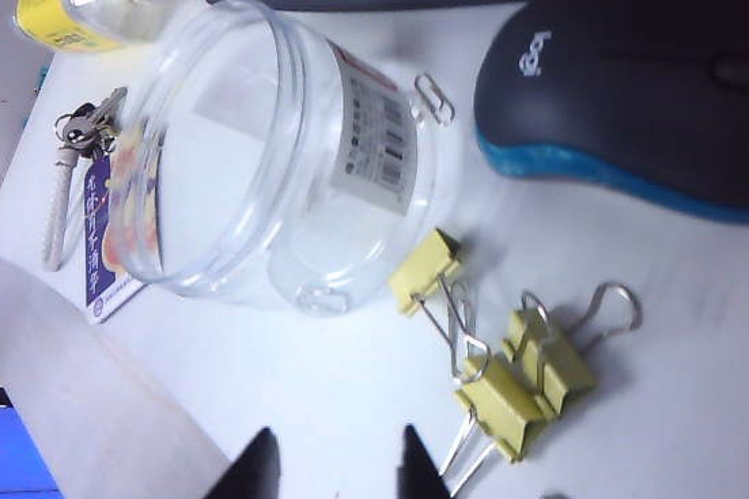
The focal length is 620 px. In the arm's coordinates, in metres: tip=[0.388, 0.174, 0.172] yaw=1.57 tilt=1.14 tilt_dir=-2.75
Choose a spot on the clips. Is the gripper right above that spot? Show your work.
Clips: pixel (509, 378)
Going straight down, the gripper lands at: (591, 463)
Offset right in the image ≈ -0.016 m
Offset up in the image ≈ 0.020 m
Image right, in the arm's axes = (cos(yaw), sin(yaw)) = (cos(1.57), sin(1.57)) = (0.001, 1.000)
Image up, in the arm's axes = (-sin(yaw), cos(yaw)) = (-1.000, 0.001)
Move = offset right · image right + offset up · image up = -0.016 · (0.001, 1.000) + 0.020 · (-1.000, 0.001) = (-0.020, -0.016) m
New position = tip + move = (0.388, 0.174) + (-0.020, -0.016) = (0.368, 0.158) m
Distance to move = √((-0.020)² + (-0.016)²) = 0.026 m
Lined up (within 0.02 m)? 0.026 ≥ 0.02, so no
